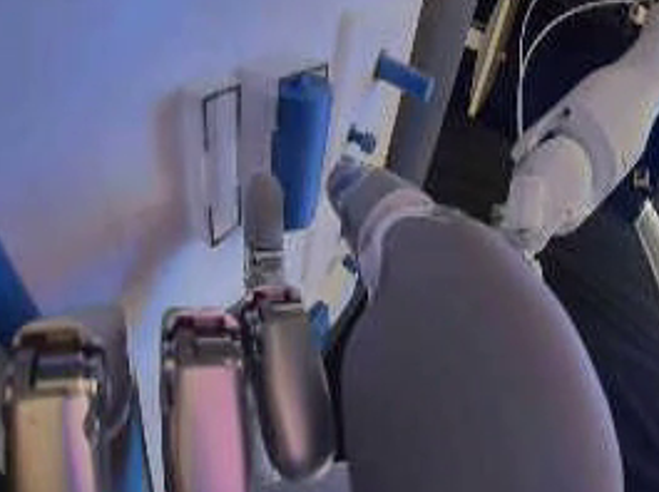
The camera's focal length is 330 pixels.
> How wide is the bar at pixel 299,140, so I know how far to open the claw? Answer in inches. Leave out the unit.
1.0
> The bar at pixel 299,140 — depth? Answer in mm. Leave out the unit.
141
